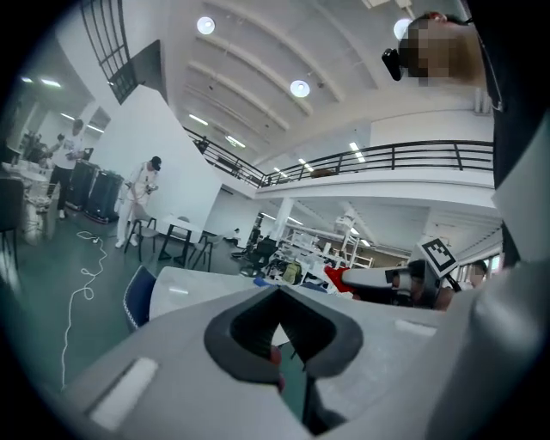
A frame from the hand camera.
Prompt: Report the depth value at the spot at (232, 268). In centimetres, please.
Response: 304.5 centimetres.

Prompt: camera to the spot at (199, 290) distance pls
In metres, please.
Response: 0.613 metres.

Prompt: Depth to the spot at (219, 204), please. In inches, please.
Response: 211.9 inches.

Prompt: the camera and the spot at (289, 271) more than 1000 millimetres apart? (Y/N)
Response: Y.

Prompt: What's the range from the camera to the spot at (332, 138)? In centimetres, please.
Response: 456.5 centimetres.

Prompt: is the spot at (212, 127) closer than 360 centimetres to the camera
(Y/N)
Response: N.

